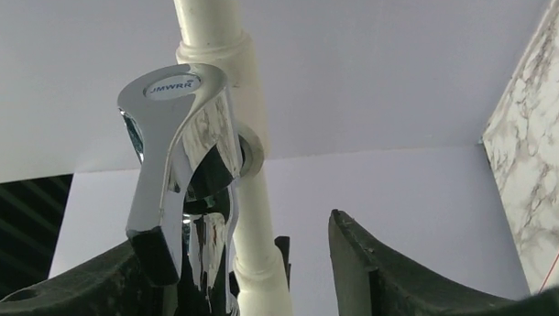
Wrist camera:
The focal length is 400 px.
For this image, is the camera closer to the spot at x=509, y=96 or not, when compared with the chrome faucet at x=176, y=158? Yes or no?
No
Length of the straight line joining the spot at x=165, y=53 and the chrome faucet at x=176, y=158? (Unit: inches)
Approx. 23.3 in
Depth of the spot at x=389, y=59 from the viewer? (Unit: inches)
Approx. 25.9 in
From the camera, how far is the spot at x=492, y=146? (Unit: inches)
Approx. 30.2 in
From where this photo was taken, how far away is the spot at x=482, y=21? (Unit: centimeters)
Approx. 59.7 cm
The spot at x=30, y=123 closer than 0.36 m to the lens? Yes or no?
No
